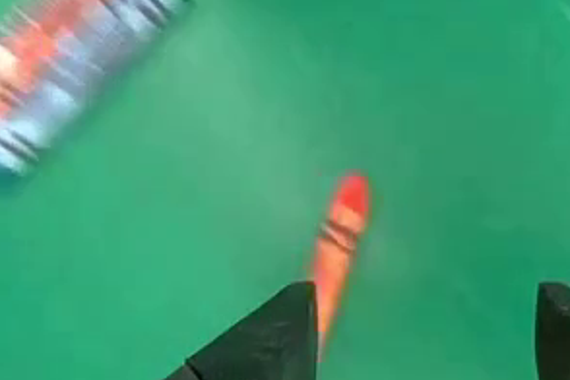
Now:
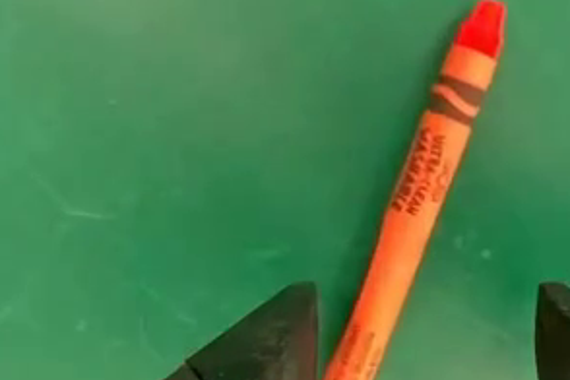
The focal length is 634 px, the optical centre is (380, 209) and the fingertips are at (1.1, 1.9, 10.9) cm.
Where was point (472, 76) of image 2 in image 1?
[344, 222]
